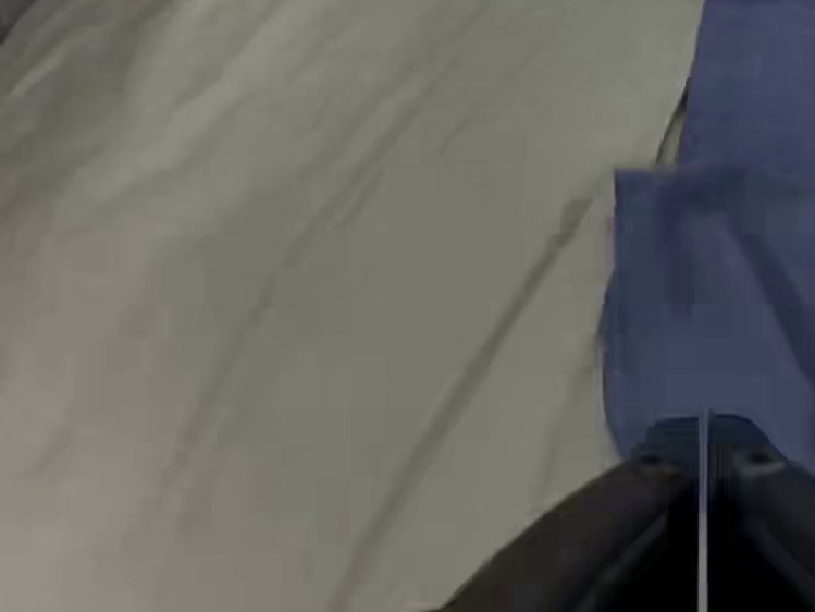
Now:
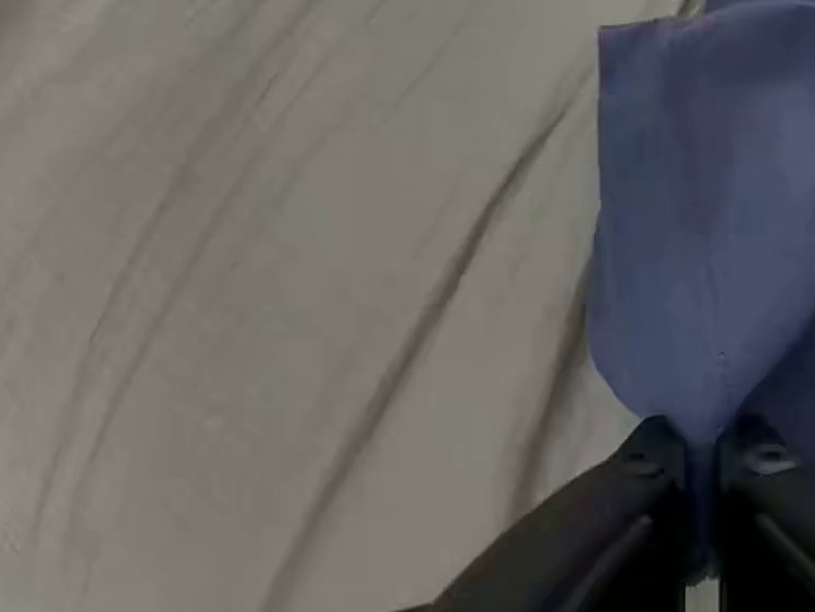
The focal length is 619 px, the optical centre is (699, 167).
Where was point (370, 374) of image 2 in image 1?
[447, 401]
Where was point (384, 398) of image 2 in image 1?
[457, 417]
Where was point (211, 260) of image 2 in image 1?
[321, 325]
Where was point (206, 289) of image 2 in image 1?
[317, 344]
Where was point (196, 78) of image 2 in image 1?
[298, 191]
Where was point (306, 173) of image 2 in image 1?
[395, 266]
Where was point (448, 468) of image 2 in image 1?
[501, 463]
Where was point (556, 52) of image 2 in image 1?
[572, 186]
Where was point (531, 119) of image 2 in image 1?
[556, 233]
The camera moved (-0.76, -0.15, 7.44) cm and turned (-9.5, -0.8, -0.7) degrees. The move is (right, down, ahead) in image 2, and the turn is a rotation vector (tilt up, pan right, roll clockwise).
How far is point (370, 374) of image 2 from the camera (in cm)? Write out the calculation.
Same point in image 1: (447, 401)
Lens distortion: too large to triangulate
Depth: about 12.2 cm
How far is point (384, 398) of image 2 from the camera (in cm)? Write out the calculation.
Same point in image 1: (457, 417)
Lens distortion: too large to triangulate
Depth: about 12.0 cm
